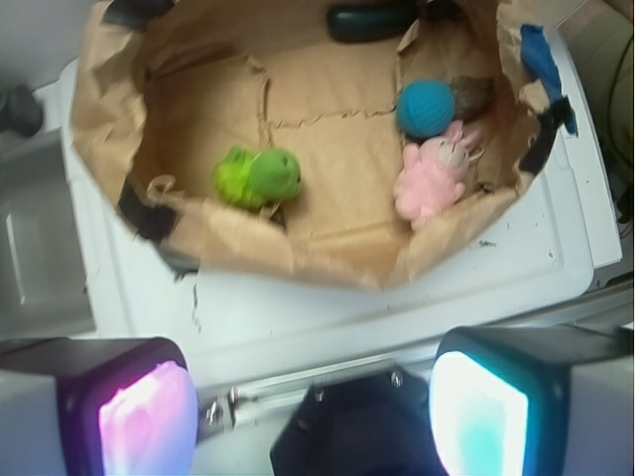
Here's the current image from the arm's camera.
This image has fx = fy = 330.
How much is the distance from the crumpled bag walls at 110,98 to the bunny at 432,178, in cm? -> Approximately 20.1 cm.
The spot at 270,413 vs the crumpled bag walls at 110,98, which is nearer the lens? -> The crumpled bag walls at 110,98.
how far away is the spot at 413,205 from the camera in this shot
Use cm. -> Approximately 21.8 cm.
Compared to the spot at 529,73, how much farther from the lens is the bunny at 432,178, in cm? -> Approximately 6.0 cm.
